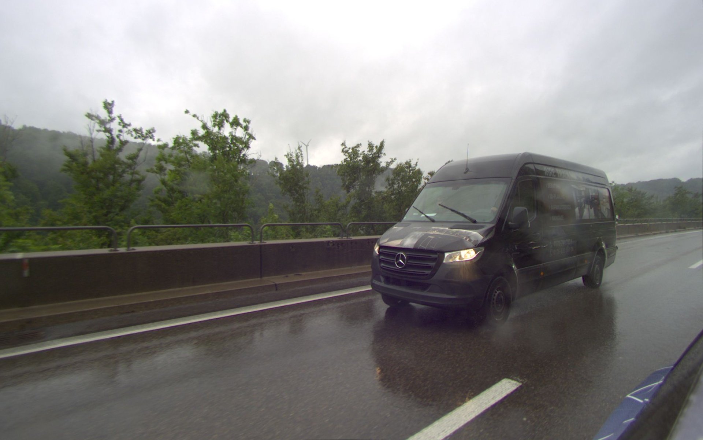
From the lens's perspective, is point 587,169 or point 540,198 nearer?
point 540,198

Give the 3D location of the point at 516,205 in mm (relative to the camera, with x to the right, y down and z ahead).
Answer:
(2521, -149, 5398)

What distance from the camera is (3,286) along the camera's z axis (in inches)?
200

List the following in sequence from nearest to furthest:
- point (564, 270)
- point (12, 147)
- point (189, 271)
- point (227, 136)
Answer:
point (564, 270) → point (189, 271) → point (12, 147) → point (227, 136)

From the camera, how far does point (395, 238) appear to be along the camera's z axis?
565 centimetres

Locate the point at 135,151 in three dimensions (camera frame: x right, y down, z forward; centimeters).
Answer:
(-989, -287, 1703)

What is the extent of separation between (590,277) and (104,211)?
18.4 metres

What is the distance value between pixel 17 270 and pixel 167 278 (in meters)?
2.00

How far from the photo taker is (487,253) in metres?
4.82

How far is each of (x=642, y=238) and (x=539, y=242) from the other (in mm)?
23427

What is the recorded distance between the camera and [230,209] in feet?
51.5

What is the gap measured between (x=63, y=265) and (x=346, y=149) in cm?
1479

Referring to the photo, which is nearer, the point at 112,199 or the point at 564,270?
the point at 564,270

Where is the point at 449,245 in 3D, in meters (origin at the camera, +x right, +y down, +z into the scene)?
(1.38, 0.39, 4.90)

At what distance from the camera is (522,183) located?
18.2ft

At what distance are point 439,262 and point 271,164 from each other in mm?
13181

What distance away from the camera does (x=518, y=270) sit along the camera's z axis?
5381 millimetres

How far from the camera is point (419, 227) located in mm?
5516

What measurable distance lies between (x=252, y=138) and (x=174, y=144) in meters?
4.38

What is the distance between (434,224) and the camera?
218 inches

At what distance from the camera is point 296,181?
666 inches

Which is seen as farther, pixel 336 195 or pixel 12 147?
pixel 336 195

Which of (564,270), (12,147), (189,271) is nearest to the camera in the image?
(564,270)
